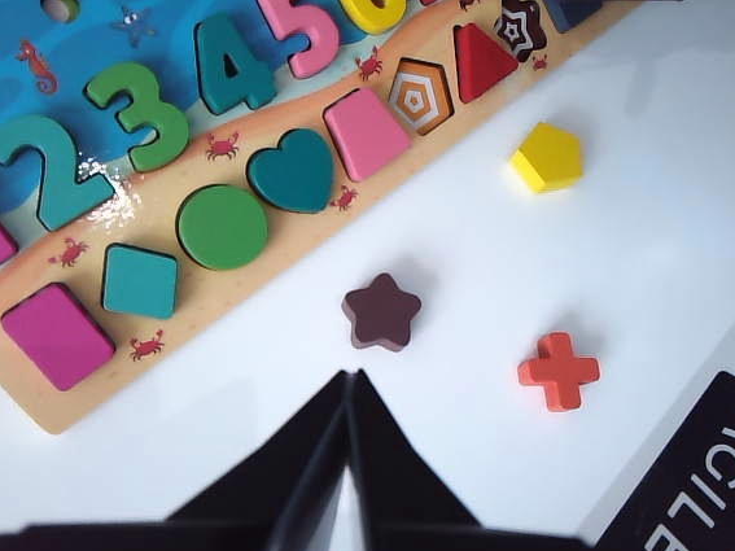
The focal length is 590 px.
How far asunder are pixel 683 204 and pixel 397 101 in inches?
6.56

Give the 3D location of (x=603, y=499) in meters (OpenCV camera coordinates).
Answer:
(0.121, 0.116, 0.298)

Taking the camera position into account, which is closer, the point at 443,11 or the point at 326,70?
the point at 326,70

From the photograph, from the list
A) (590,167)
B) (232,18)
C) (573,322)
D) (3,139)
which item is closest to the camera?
(3,139)

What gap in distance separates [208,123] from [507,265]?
0.15 m

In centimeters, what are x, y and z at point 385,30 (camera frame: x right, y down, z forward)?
(0.9, -11.6, 28.3)

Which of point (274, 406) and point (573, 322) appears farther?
point (573, 322)

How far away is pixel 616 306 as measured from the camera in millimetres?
291

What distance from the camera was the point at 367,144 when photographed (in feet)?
0.89

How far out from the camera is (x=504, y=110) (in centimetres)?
31.3

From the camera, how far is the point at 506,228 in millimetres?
292

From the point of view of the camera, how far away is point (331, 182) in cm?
26.8

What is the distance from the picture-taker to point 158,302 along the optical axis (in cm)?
23.7

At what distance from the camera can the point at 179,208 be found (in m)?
0.25

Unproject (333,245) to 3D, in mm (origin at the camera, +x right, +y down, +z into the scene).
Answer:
(-15, -14, 271)

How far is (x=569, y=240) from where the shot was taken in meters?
0.30

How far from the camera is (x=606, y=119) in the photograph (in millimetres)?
327

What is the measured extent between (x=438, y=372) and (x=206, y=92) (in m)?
0.16

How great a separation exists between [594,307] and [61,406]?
0.785 ft

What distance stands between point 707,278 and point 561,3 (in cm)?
16.7

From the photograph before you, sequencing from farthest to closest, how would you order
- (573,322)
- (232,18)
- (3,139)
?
(573,322), (232,18), (3,139)

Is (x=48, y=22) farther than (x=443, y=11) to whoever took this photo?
No

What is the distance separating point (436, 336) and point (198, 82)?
15.1cm
